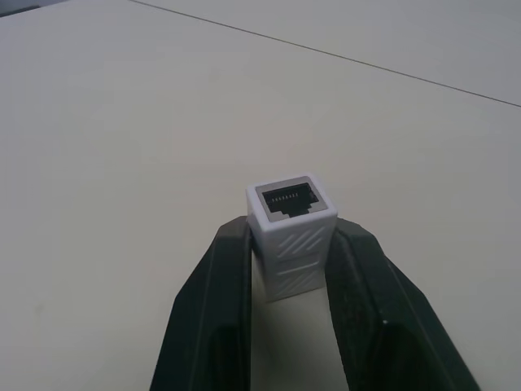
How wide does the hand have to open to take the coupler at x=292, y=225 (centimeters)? Close to 2.1 centimeters.
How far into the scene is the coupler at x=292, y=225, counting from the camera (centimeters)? Maybe 7.9 centimeters.
